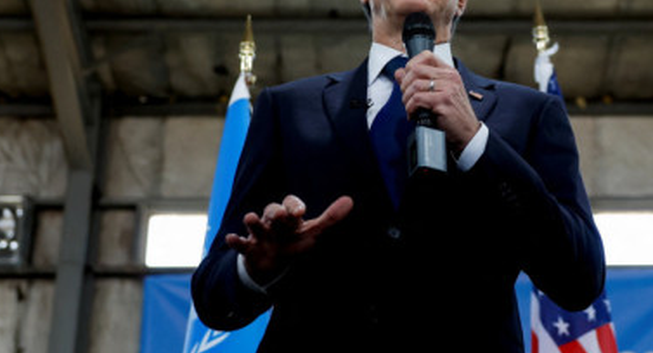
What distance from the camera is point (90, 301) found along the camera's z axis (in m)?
8.07

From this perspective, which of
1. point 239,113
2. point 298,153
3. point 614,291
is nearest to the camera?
point 298,153

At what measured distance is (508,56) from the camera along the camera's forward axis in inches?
330

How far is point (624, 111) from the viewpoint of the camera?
8.52 meters

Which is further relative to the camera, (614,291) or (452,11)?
(614,291)

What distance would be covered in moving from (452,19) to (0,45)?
7384mm

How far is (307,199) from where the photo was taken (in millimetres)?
1362

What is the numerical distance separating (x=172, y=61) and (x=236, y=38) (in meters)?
0.58

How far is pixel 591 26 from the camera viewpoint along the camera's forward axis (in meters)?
7.92

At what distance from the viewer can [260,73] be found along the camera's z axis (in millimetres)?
8573

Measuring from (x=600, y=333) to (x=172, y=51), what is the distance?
17.2 feet

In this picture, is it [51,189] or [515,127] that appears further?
[51,189]

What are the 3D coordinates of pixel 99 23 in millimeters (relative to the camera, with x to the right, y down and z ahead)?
(-1609, -1095, 8211)

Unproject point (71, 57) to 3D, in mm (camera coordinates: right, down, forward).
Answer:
(-1753, -822, 7985)

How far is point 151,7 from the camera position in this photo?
8.23 meters

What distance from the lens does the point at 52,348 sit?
7718 mm

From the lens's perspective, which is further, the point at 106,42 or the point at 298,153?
the point at 106,42

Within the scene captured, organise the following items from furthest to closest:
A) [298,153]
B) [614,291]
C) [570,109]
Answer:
[570,109], [614,291], [298,153]

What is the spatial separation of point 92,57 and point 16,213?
1.26 m

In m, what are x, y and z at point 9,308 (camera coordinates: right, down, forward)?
(-2.20, 0.93, 8.09)

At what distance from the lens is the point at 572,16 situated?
8.01m

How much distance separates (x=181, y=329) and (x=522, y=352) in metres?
6.37

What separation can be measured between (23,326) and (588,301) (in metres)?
7.20
